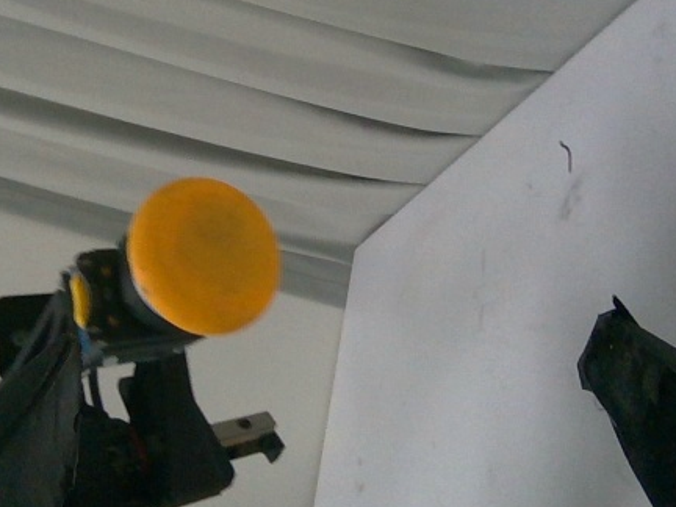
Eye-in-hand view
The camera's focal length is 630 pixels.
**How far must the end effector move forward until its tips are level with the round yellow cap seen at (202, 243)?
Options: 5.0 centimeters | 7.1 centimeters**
5.0 centimeters

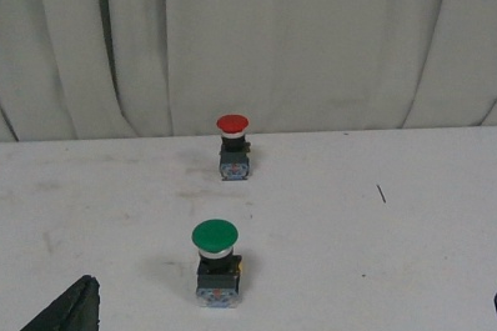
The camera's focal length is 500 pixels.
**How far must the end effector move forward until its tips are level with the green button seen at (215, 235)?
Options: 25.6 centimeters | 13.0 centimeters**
25.6 centimeters

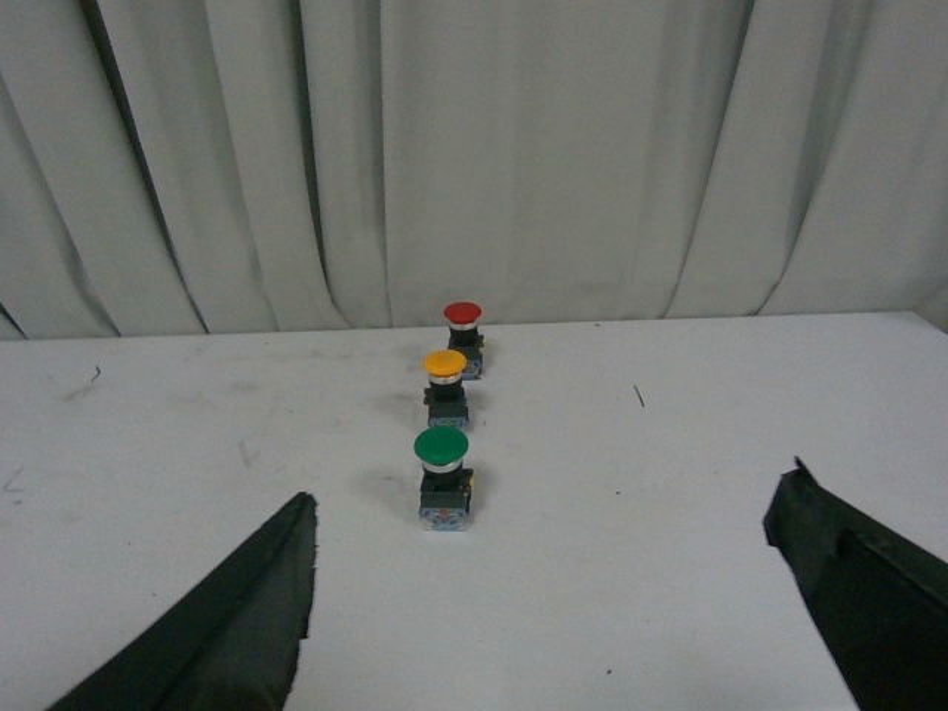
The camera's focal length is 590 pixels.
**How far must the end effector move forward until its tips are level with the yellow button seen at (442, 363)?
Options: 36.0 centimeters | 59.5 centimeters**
36.0 centimeters

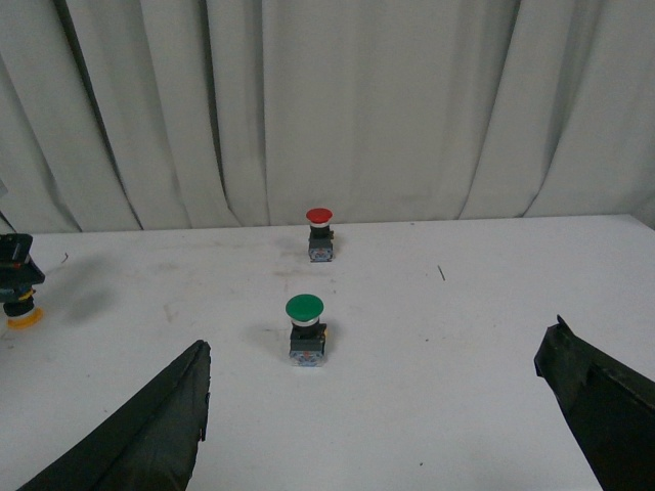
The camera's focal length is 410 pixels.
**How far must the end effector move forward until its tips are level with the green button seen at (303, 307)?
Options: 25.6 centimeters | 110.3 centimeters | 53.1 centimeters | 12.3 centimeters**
25.6 centimeters

